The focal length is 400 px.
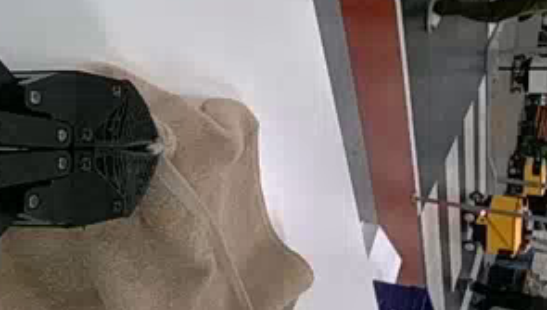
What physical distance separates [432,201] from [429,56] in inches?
52.22

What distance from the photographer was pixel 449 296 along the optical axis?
530.1 cm

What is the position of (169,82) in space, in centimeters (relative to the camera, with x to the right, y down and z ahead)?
(-8.7, -6.1, 34.1)

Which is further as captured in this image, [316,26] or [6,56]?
[316,26]

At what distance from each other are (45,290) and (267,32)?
31.5 cm

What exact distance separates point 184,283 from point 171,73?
6.71 inches

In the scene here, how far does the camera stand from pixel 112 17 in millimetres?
294

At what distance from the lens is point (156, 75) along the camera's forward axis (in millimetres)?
330

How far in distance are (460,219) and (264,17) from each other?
5766 mm

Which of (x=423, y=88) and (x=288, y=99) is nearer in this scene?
(x=288, y=99)

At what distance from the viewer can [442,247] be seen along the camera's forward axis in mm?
4711

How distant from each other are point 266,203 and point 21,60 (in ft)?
0.94

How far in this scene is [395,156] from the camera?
10.166 feet

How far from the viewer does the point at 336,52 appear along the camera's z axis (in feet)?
7.16

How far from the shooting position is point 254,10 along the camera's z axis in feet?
1.37

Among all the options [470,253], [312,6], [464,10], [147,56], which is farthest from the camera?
[470,253]

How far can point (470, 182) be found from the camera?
556.8 cm

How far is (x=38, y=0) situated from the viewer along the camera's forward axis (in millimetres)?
255

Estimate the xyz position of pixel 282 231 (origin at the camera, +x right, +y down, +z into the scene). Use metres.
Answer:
(0.012, 0.094, 0.500)

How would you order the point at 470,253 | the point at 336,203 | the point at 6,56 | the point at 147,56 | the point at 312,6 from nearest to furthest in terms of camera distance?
1. the point at 6,56
2. the point at 147,56
3. the point at 312,6
4. the point at 336,203
5. the point at 470,253

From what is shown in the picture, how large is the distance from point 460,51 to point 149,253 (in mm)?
4949

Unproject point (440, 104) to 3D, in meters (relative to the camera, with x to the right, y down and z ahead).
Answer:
(1.700, -0.511, 4.002)
